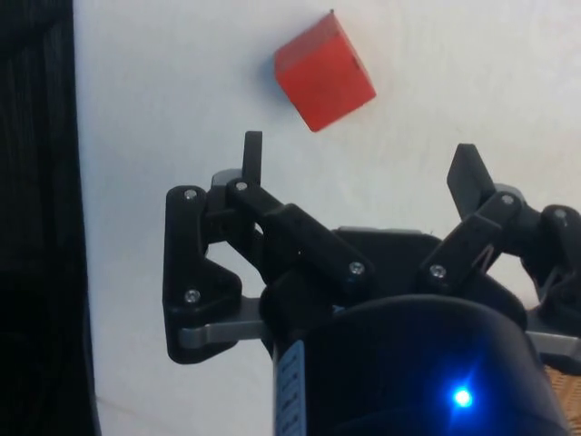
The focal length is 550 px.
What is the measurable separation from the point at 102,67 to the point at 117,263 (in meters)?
0.18

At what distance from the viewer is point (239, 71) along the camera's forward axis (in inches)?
15.68

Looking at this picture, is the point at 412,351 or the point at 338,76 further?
the point at 338,76

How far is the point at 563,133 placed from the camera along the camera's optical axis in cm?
42.9

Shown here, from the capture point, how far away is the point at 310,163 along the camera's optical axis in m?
0.44

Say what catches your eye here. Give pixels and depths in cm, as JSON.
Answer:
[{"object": "cube", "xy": [324, 71], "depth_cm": 34.6}]

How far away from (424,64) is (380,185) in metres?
0.10

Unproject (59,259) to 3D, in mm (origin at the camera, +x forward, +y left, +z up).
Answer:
(1414, 592, -80)

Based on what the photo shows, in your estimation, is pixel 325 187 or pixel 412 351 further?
pixel 325 187

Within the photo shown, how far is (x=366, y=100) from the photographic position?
14.09 inches

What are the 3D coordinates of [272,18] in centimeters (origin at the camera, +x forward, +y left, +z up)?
(37.9, 1.3, 14.3)

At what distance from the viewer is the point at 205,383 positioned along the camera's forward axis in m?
0.58

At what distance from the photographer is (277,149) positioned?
0.43 meters

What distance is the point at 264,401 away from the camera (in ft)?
1.98

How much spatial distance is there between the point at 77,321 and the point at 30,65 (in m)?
0.70

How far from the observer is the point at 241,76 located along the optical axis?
40.1 centimetres

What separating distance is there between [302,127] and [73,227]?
108.9 cm

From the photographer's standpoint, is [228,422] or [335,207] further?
[228,422]
